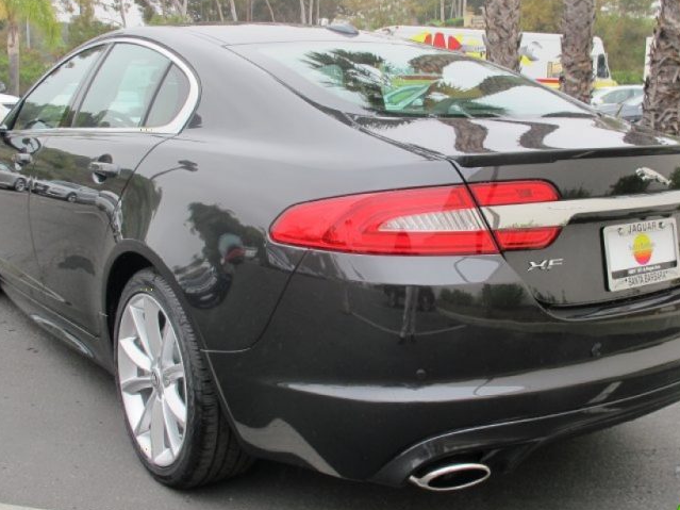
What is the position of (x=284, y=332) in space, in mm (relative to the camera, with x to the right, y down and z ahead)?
(-160, 224, 2259)

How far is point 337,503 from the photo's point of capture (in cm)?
275

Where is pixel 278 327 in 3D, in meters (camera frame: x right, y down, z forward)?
(-0.18, 0.21, 2.27)

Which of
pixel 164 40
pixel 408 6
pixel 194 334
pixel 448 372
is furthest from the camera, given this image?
pixel 408 6

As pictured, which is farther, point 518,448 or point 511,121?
point 511,121

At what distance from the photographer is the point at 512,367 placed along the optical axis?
215 centimetres

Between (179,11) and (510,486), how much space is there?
1914 inches

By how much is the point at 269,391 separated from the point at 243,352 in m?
0.14

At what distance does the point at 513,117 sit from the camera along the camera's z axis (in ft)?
9.03

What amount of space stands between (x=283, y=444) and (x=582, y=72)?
9.68 meters

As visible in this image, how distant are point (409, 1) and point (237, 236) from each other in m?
67.5

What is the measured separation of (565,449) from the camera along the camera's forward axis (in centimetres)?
315

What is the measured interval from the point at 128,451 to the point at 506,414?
165 cm

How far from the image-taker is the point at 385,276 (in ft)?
6.85

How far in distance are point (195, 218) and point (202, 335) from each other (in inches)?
14.9

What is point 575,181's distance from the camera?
224 cm

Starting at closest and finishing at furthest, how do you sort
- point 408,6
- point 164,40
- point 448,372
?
1. point 448,372
2. point 164,40
3. point 408,6

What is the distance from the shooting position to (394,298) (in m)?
2.08

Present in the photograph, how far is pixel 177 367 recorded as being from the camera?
2708 millimetres

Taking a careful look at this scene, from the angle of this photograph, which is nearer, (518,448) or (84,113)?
(518,448)

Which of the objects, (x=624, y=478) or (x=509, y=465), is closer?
(x=509, y=465)

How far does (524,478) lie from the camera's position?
2937mm

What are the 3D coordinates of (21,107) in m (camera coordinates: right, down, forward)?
(-1.80, -0.84, 4.41)
